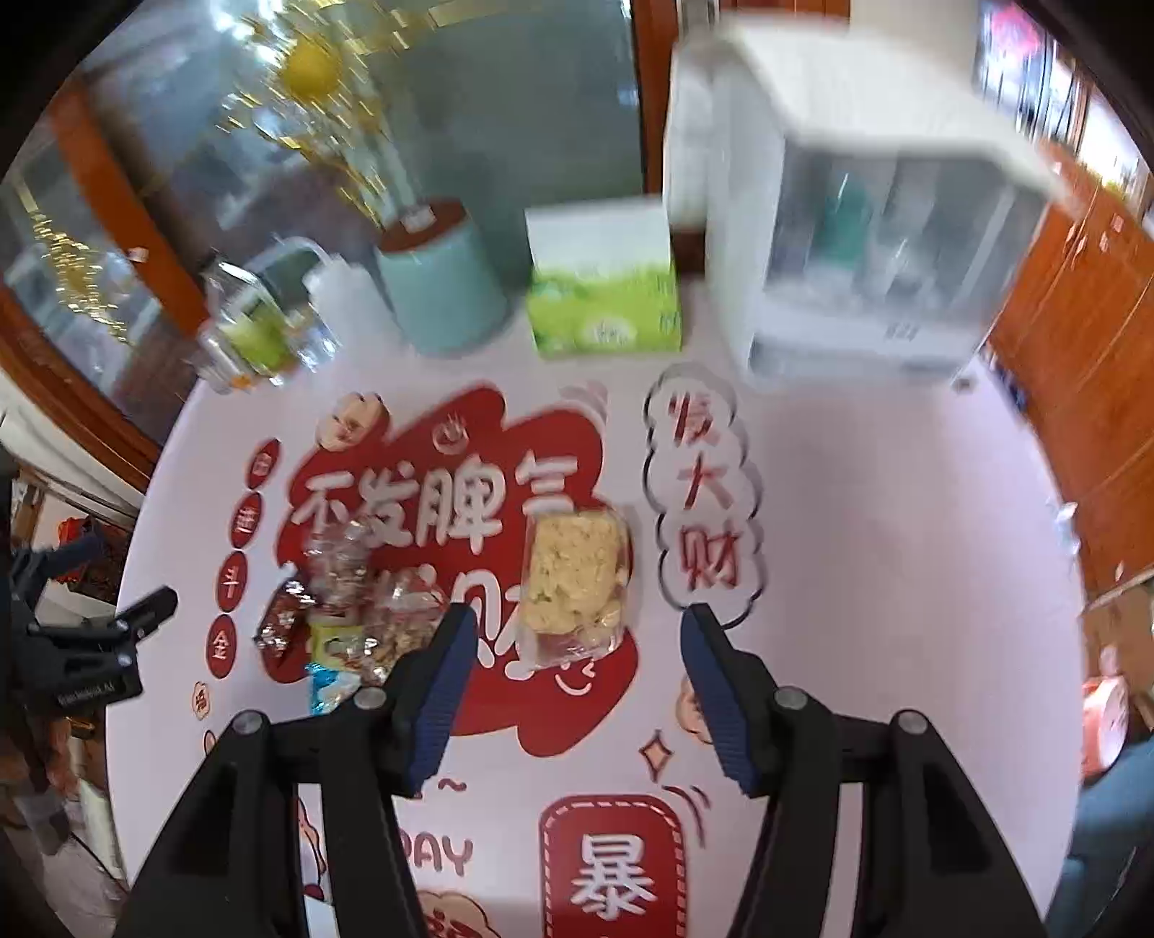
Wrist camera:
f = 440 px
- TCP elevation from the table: 6.2in.
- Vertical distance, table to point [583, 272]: 2.7in.
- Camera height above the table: 11.4in.
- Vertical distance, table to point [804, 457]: 0.0in.
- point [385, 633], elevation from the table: 1.2in.
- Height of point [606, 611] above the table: 0.8in.
